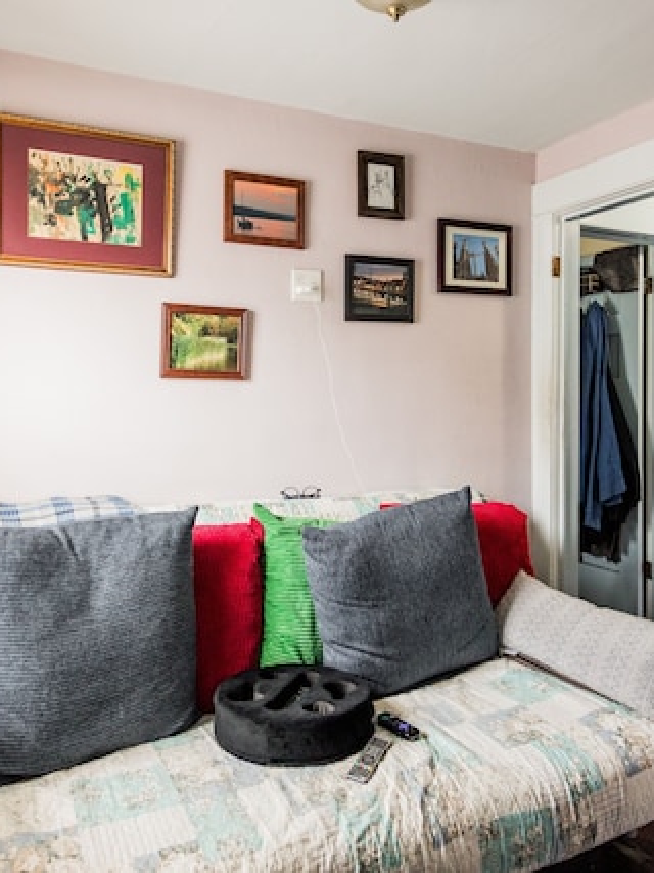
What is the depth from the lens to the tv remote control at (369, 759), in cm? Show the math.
Edges: (383, 737), (354, 782)
Physical span across the view ~ 11.9 cm
Span in pixels = sqrt((383 - 354)**2 + (782 - 737)**2) = 54 px
Focal length ~ 690 px
Distance = focal length * physical span / span in pixels = 690 * 11.9 / 54 = 152.1 cm
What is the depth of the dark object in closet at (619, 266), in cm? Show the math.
Edges: (616, 247), (616, 293)
Physical span across the view ~ 24.2 cm
Span in pixels = 293 - 247 = 46 px
Distance = focal length * physical span / span in pixels = 690 * 24.2 / 46 = 363.0 cm
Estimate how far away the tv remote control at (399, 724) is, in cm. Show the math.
Edges: (376, 714), (421, 738)
Physical span across the view ~ 12.3 cm
Span in pixels = sqrt((421 - 376)**2 + (738 - 714)**2) = 51 px
Distance = focal length * physical span / span in pixels = 690 * 12.3 / 51 = 166.4 cm
